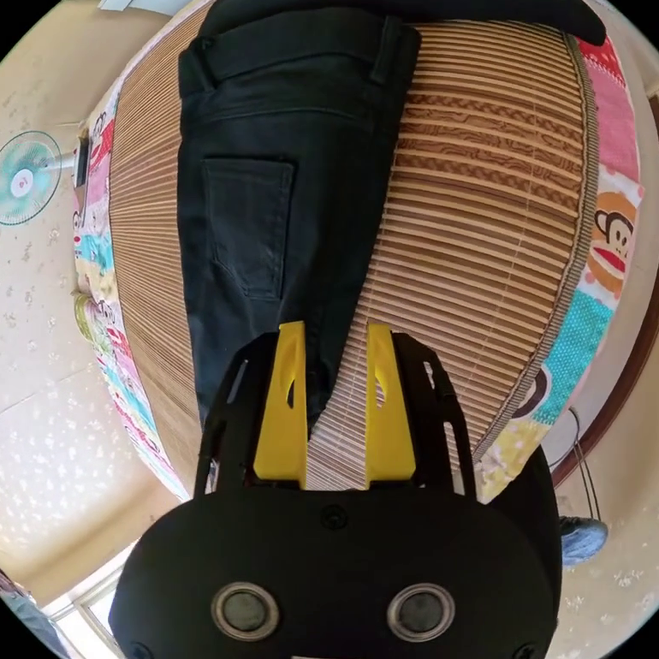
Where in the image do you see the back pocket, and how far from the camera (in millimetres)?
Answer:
(246, 225), 154mm
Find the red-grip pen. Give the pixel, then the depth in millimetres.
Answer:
I can't tell, because I don't see any red-grip pen.
